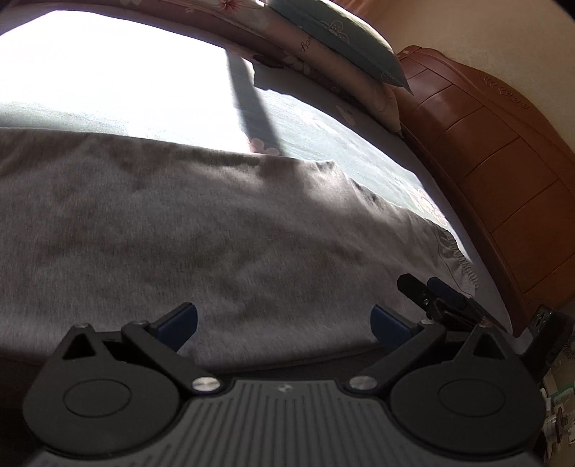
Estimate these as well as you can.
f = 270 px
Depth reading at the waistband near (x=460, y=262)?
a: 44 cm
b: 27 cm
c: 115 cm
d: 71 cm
a
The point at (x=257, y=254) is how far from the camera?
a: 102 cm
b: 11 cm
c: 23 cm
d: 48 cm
c
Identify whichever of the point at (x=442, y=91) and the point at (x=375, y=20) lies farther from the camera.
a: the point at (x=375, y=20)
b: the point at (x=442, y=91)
a
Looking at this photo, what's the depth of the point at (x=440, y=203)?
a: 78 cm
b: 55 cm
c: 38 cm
a
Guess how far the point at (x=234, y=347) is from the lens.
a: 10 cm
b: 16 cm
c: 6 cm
b
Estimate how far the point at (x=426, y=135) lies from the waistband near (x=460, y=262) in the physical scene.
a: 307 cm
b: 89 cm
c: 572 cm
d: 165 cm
b
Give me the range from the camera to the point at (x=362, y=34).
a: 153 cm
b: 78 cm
b
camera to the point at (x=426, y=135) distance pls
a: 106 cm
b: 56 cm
a
